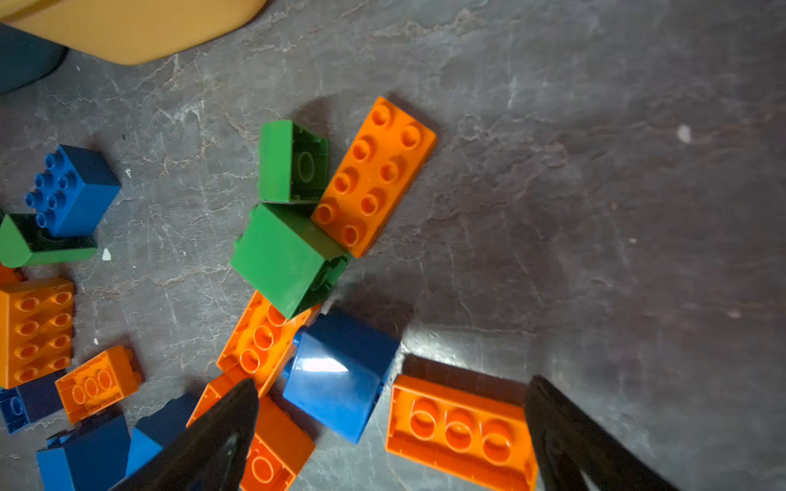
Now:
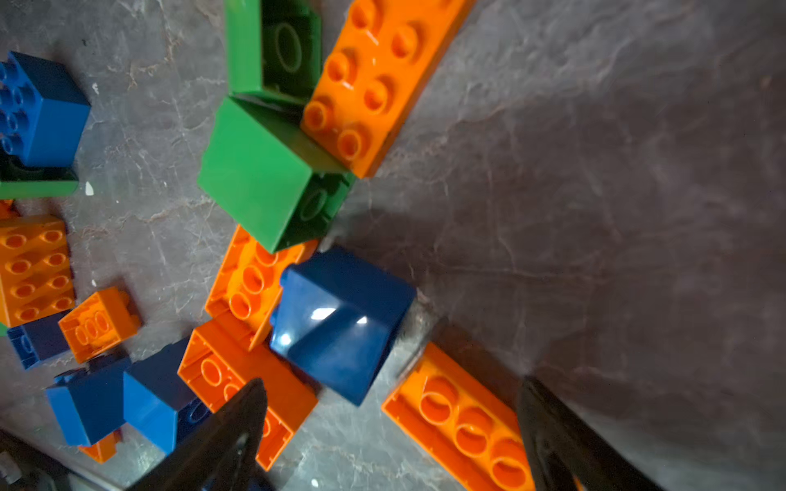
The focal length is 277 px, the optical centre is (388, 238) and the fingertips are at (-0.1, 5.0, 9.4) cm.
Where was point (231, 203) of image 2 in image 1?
[256, 279]
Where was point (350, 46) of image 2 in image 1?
[351, 166]
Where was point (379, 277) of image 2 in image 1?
[371, 333]
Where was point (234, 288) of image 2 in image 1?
[244, 345]
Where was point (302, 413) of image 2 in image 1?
[301, 459]
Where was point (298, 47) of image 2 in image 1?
[313, 166]
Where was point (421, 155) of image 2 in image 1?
[402, 240]
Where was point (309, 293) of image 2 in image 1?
[317, 350]
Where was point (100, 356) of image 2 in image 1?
[94, 416]
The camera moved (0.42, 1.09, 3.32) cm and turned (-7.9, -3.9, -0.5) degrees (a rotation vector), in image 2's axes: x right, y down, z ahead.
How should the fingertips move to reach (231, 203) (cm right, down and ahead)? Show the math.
Match in image 1: (256, 279)
Lens distortion: small
Corrected for the turn = (256, 279) rotated by (7.9, 3.9, 0.5) degrees = (279, 239)
Shift in x = 279 - 231 = 48 px
Pixels from centre = 279 - 388 = -109 px
Depth = (focal length * move right - pixels from centre * move ahead) / shift = (277 * 0.42 - (-109) * 3.32) / 48 = (116.34 - (-361.88)) / 48 = 478.22 / 48 = 10.0 cm
Right of the camera = (x - centre x) * depth / focal length = (231 - 388) * 10.0 / 277 = -5.7 cm
Down from the camera = (y - centre y) * depth / focal length = (203 - 238) * 10.0 / 277 = -1.3 cm
From the fingertips = (right, down, depth) - fingertips = (-5.7, -1.3, 10.0) - (-0.1, 5.0, 9.4) = (-5.6, -6.3, 0.6) cm
Between the fingers? no
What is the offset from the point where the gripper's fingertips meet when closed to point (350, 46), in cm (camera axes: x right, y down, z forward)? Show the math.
Match in image 1: (351, 166)
Lens distortion: small
Corrected for the turn = (351, 166) rotated by (7.9, 3.9, 0.5) degrees = (370, 124)
Shift in y = 124 - 46 = 78 px
Pixels from centre = 124 - 238 = -114 px
Depth = (focal length * move down - pixels from centre * move ahead) / shift = (277 * 1.09 - (-114) * 3.32) / 78 = (301.93 - (-378.48)) / 78 = 680.41 / 78 = 8.7 cm
Right of the camera: about -1.2 cm
Down from the camera: about -5.7 cm
From the fingertips = (right, down, depth) - fingertips = (-1.2, -5.7, 8.7) - (-0.1, 5.0, 9.4) = (-1.1, -10.7, -0.7) cm
Between the fingers? no
